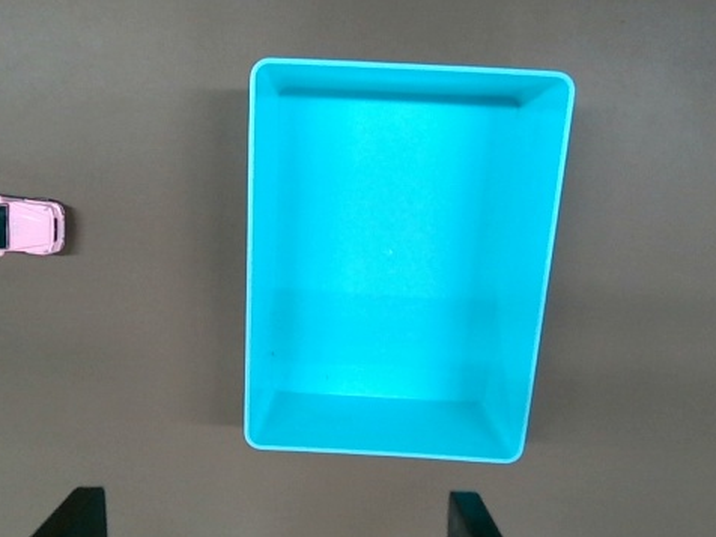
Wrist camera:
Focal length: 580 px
Measured from the camera, pixel (196, 185) is 53 cm away.
Pixel (295, 300) lies at roughly 56 cm from the camera.
The z-distance from the camera to pixel (9, 50) is 51 cm.
Along the camera's viewing axis, pixel (679, 468) is 60 cm out.
